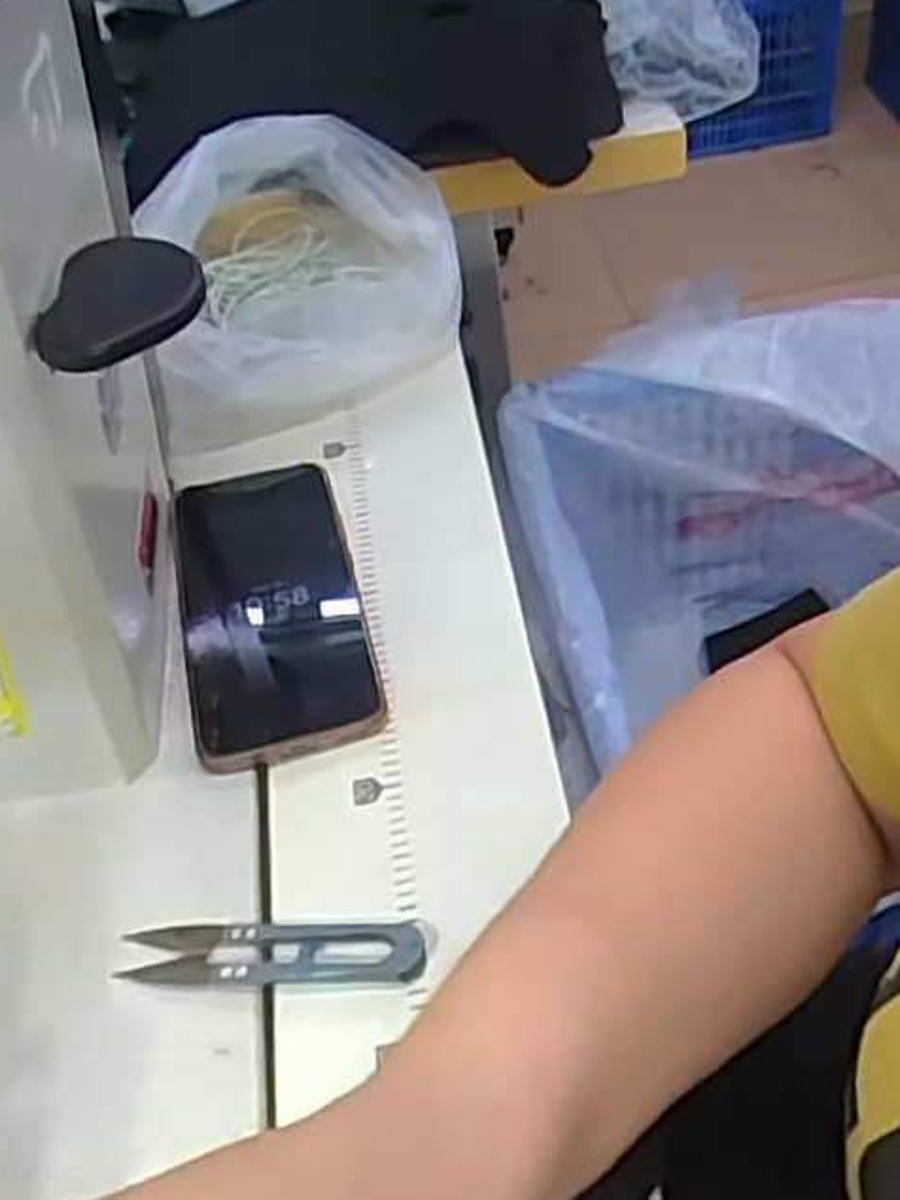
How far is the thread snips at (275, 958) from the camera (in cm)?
39.8
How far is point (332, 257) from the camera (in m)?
0.587
